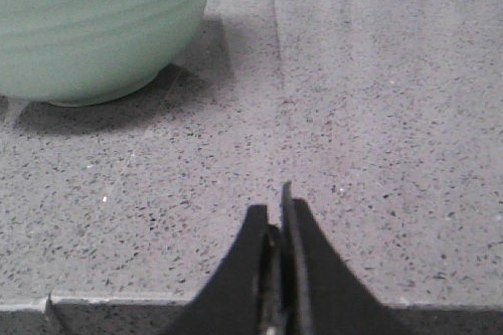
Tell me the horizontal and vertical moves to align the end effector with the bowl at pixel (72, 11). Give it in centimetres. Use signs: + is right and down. [-10.4, -2.6]
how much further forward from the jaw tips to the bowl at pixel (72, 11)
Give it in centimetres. 15.5
